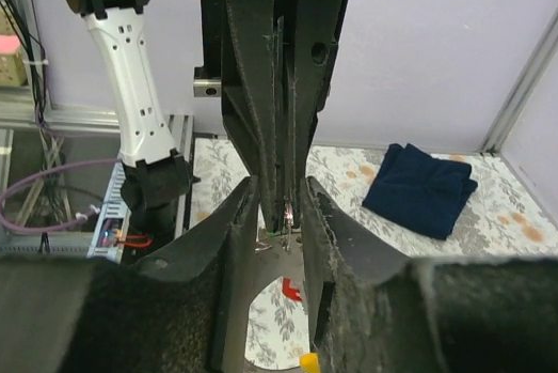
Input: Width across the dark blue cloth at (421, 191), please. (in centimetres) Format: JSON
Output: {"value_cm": 16.8}
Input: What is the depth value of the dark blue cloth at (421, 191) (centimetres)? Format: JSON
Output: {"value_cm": 77.5}
